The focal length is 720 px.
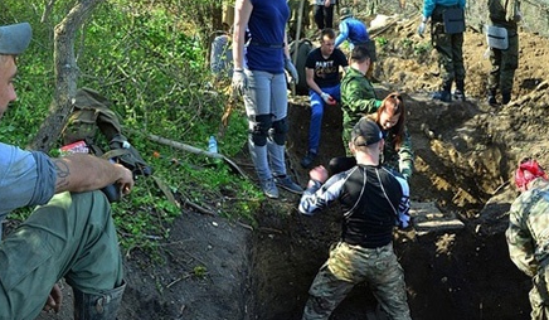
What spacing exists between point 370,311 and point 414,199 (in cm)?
280

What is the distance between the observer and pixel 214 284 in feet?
17.2

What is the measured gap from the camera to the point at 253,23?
5.83 m

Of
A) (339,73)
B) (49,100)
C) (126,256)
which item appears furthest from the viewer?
(339,73)

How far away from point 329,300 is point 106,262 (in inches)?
110

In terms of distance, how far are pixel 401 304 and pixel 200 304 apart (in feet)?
5.52

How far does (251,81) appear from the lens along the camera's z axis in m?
5.94

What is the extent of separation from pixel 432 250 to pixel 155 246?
2952 mm

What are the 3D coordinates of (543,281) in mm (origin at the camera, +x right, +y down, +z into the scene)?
(2014, 910, 5316)

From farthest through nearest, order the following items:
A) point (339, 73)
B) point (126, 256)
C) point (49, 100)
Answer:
point (339, 73)
point (49, 100)
point (126, 256)

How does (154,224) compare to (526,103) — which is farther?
(526,103)

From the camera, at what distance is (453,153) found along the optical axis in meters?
9.41

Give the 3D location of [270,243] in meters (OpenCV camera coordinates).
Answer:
(-0.04, 0.77, 6.59)

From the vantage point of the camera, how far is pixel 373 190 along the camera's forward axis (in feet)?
17.5

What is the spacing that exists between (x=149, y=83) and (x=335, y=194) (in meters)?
2.53

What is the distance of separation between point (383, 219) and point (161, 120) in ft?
8.21

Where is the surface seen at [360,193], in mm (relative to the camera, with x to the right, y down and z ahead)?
(644, 249, 5325)

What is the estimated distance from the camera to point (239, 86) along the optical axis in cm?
588

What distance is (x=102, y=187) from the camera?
9.94 feet

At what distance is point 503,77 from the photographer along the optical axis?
9616 mm

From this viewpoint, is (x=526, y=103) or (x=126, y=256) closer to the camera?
(x=126, y=256)

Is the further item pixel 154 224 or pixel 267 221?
pixel 267 221

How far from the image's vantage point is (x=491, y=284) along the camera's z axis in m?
6.88
